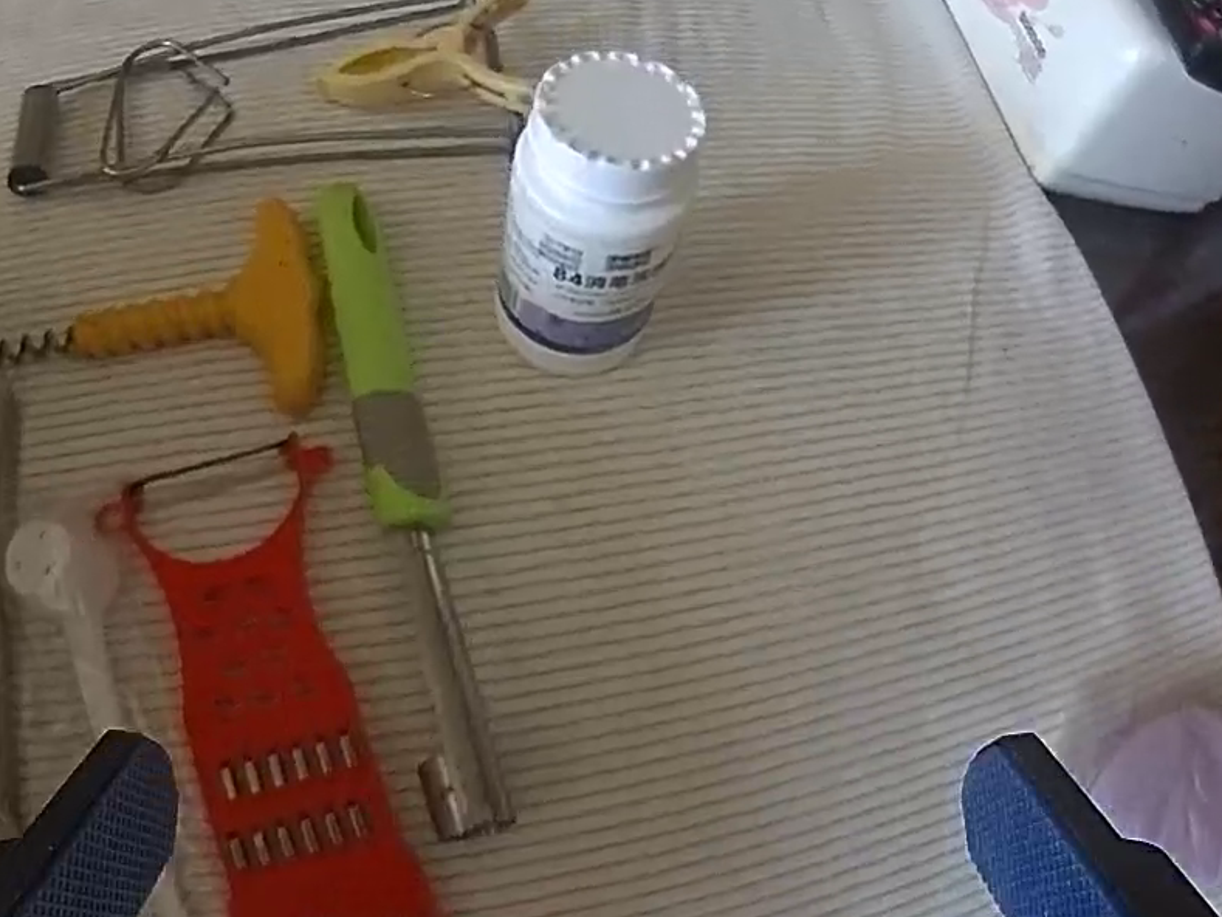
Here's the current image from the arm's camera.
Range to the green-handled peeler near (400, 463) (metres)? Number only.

0.251

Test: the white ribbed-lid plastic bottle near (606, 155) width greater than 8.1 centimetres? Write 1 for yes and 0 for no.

0

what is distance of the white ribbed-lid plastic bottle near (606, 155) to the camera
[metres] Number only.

0.214

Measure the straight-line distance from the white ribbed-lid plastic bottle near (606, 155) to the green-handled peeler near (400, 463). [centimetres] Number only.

9.7

